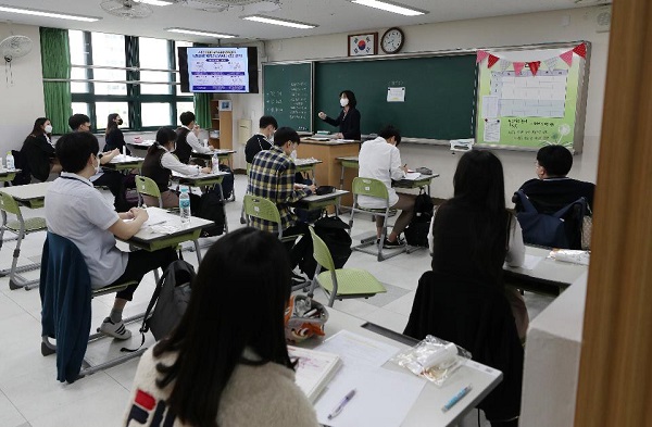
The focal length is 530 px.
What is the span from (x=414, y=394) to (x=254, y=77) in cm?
818

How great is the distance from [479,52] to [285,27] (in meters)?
3.12

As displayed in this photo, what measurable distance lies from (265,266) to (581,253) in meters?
2.16

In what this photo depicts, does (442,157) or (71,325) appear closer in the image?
(71,325)

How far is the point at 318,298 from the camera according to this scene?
4160 mm

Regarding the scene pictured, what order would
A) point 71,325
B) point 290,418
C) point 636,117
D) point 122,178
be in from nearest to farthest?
point 636,117 → point 290,418 → point 71,325 → point 122,178

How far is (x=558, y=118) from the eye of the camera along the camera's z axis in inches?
259

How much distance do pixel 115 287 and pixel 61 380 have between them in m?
0.55

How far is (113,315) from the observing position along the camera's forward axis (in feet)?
10.9

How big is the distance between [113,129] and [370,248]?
4.91 meters

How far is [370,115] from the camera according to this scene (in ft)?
27.7

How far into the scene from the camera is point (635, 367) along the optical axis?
16.3 inches

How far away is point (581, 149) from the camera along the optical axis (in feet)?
21.6

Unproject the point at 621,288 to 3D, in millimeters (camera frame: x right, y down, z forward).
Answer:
(223, 57, 399)

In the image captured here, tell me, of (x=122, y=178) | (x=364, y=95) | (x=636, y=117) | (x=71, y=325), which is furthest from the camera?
(x=364, y=95)

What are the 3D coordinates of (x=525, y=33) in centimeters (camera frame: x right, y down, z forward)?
(257, -232, 680)

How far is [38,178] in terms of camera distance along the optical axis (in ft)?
24.6

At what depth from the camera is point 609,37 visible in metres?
0.40

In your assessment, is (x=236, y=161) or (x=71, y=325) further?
(x=236, y=161)

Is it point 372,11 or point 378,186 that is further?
point 372,11

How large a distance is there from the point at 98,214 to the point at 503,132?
18.8ft

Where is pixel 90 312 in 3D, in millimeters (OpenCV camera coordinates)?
(-1244, 523, 2789)

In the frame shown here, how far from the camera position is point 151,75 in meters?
10.0
